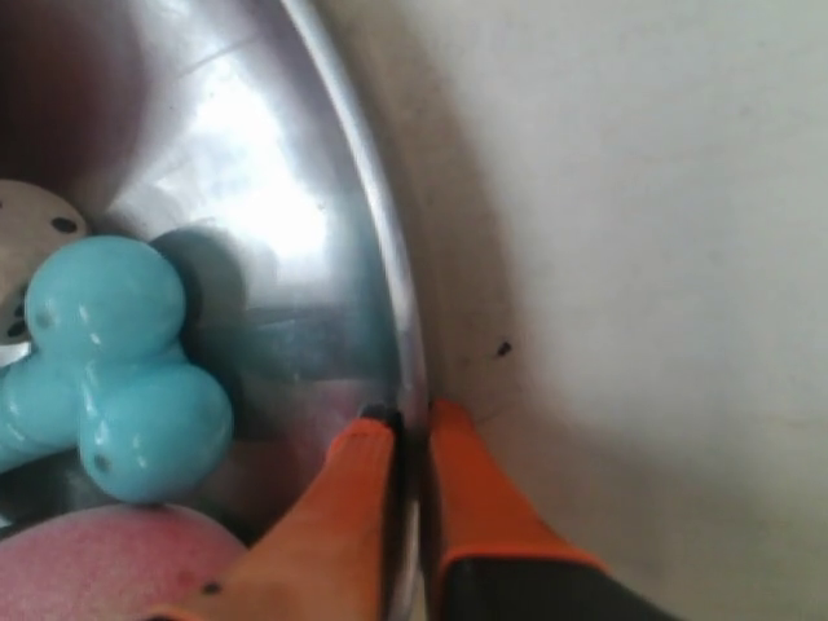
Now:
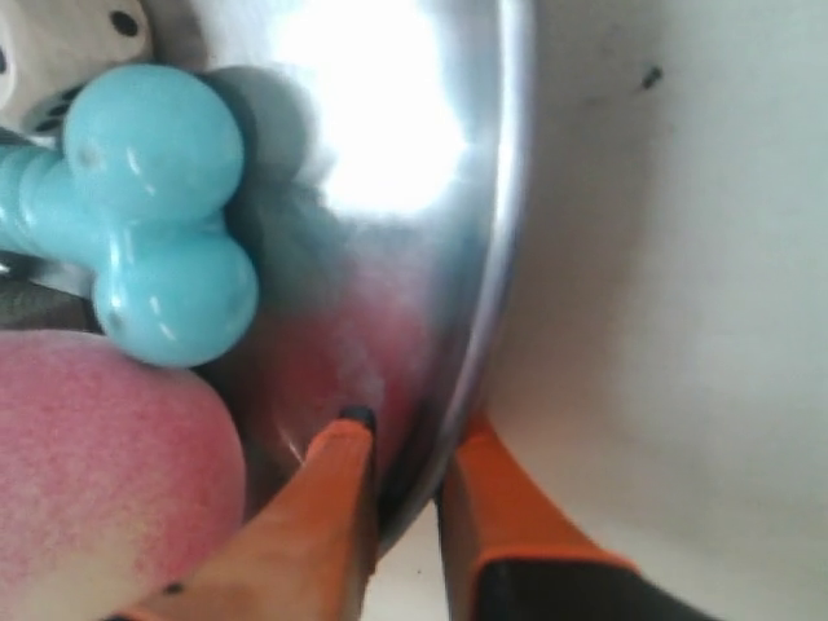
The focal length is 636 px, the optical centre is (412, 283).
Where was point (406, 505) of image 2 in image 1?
moved
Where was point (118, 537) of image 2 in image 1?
out of view
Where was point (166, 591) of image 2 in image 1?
on the gripper
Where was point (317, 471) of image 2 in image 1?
on the gripper
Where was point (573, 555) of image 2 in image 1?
on the gripper
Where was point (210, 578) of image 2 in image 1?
on the gripper
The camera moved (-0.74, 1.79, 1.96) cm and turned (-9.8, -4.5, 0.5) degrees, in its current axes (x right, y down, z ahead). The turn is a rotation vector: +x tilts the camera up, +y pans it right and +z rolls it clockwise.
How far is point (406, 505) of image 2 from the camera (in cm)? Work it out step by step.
Match in image 1: it moved, so can't triangulate
Depth ≈ 10.8 cm
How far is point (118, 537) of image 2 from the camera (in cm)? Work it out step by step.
Match in image 1: out of view, so can't triangulate
Depth ≈ 10.4 cm
